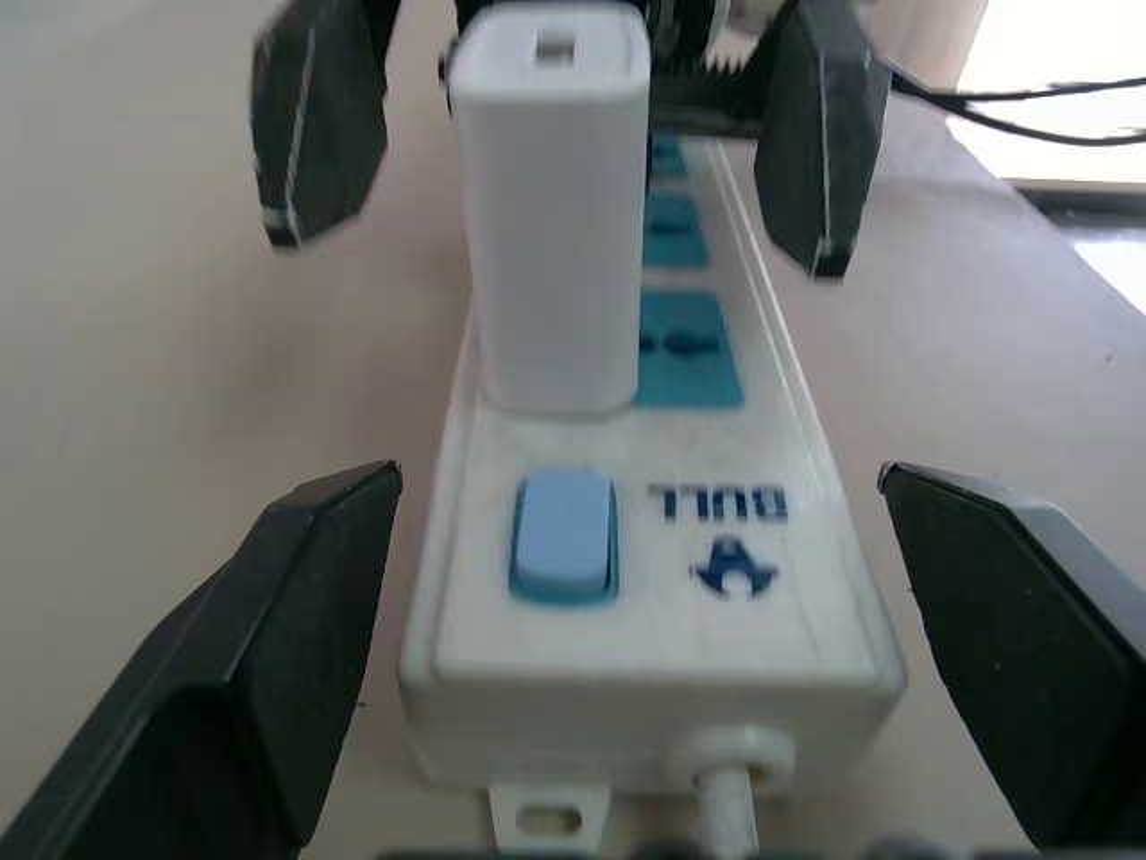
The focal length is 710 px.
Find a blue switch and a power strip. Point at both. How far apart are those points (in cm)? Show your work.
Blue switch: pixel (563, 565), depth ≈ 7.9 cm
Power strip: pixel (742, 649), depth ≈ 7.6 cm
Gap across the image ≈ 2.1 cm
Depth gap = 7.9 - 7.6 = 0.3 cm
Distance = √(gap across the image² + depth gap²) = √(2.1² + 0.3²) = 2.1 cm
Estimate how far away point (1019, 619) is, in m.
0.07
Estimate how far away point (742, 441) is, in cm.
9.8
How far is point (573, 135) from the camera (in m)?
0.08
